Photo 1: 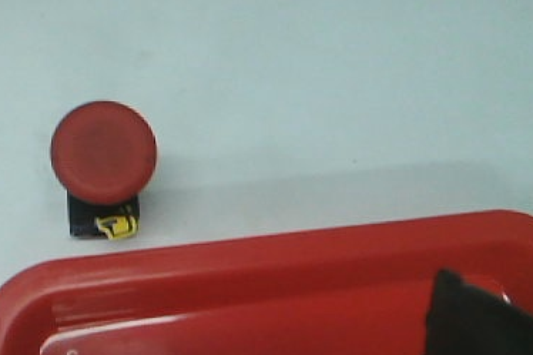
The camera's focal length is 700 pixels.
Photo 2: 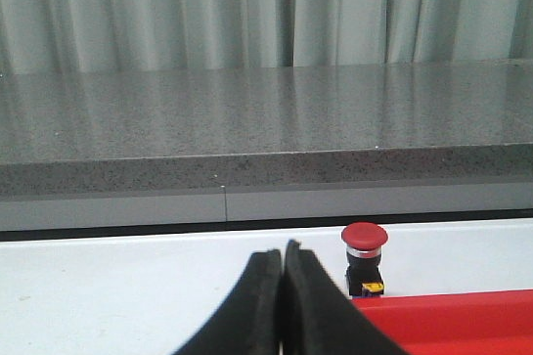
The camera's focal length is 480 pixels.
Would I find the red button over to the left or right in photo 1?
left
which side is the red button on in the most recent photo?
right
